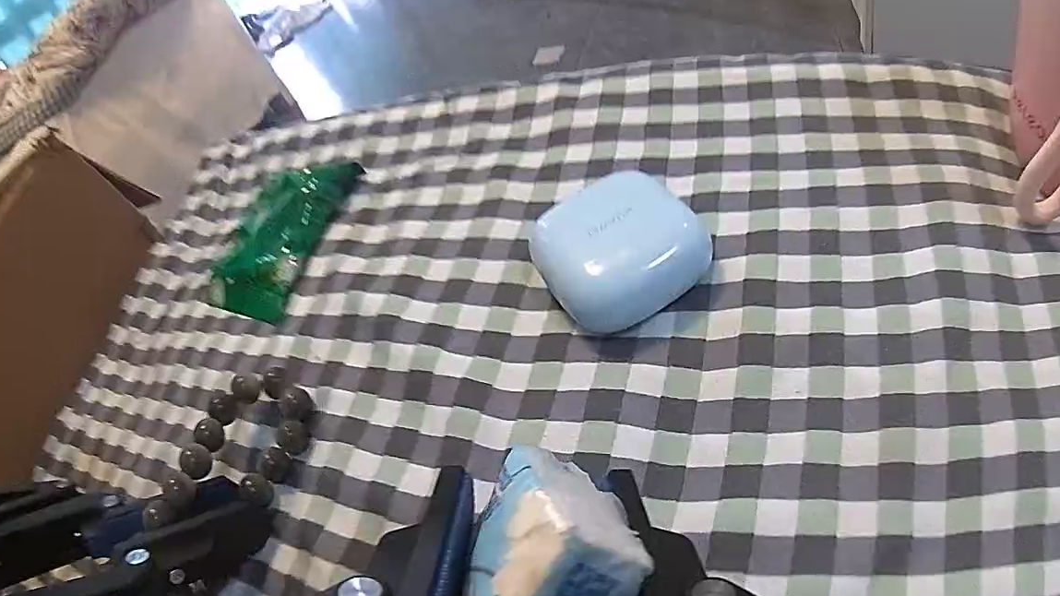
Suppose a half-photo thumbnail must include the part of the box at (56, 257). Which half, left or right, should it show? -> Left
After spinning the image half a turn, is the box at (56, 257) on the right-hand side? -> Yes
